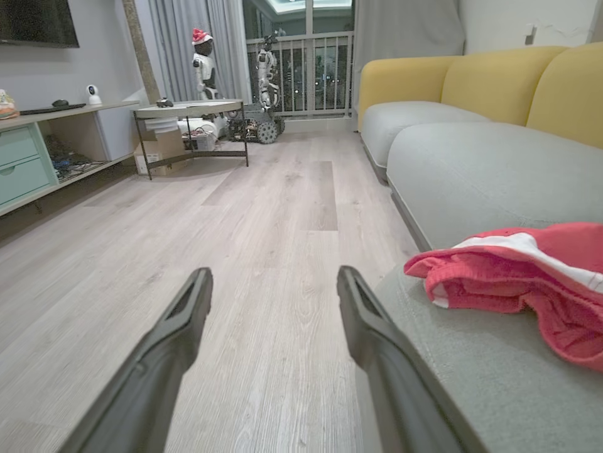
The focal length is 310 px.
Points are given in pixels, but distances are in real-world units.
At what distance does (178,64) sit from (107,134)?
180.1 cm

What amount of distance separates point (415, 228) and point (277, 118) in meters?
2.647

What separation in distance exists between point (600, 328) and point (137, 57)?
3.223m

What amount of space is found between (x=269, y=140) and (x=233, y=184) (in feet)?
4.428

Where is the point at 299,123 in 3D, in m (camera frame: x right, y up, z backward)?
(-0.028, 1.214, -3.734)

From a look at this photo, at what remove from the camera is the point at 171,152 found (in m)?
2.295

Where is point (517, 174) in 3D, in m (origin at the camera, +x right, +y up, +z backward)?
(0.517, 0.124, -0.797)

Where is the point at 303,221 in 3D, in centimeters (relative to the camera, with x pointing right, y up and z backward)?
(0.9, 2.2, -145.6)

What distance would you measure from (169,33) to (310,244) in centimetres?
322.0

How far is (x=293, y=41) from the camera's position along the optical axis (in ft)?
11.743

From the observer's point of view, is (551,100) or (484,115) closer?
(551,100)

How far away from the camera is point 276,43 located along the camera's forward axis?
134.04 inches

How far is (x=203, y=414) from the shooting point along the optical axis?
0.620m

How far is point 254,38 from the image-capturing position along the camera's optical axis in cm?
360.8

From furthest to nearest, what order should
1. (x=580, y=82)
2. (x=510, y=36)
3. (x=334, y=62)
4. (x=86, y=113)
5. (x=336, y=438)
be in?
(x=334, y=62) → (x=510, y=36) → (x=86, y=113) → (x=580, y=82) → (x=336, y=438)

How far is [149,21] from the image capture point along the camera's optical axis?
3.019m

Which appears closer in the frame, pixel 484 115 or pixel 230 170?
pixel 484 115

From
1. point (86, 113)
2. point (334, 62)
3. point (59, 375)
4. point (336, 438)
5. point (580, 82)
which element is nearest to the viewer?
point (336, 438)

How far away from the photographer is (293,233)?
4.424 feet

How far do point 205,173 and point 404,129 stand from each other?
137.2 cm

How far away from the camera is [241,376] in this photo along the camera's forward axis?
2.314 feet

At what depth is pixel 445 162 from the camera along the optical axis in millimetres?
1012

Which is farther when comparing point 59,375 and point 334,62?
point 334,62
